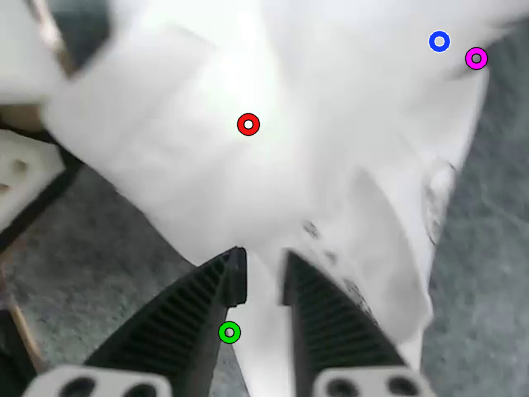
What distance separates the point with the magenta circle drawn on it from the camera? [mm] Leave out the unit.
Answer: 139
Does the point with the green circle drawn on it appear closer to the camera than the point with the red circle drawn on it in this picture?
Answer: No.
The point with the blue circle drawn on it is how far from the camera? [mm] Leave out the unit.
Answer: 137
